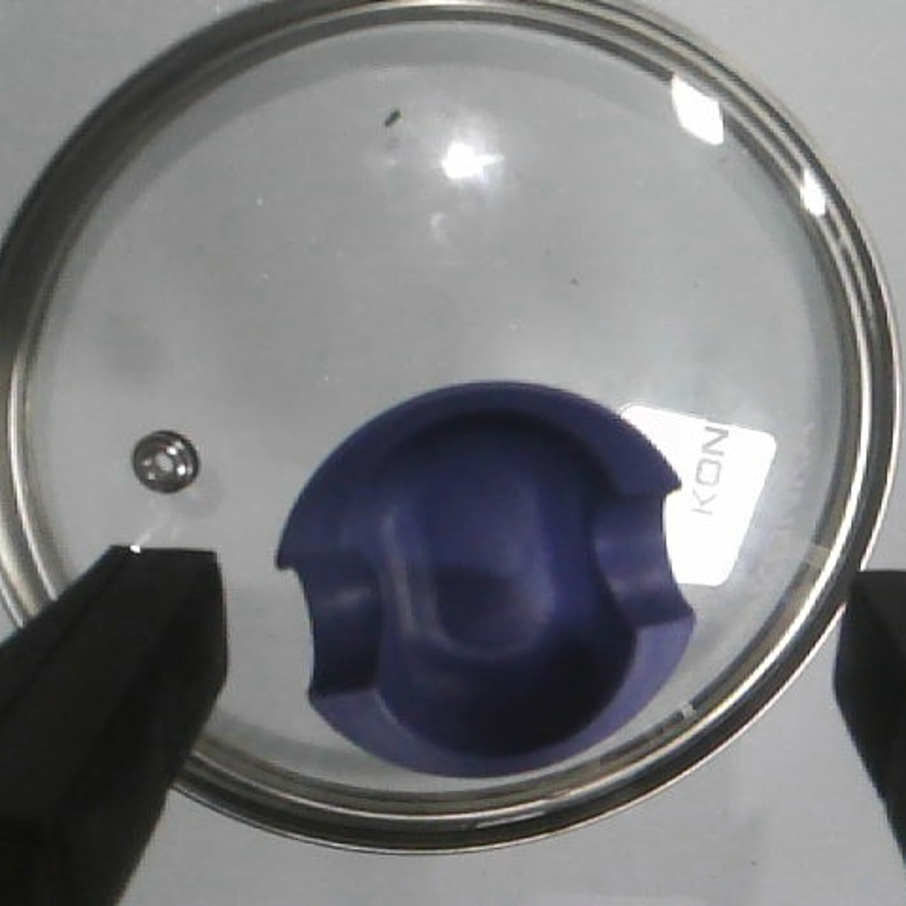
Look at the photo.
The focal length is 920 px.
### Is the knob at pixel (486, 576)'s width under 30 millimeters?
no

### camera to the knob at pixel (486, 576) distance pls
13.4 centimeters from the camera.

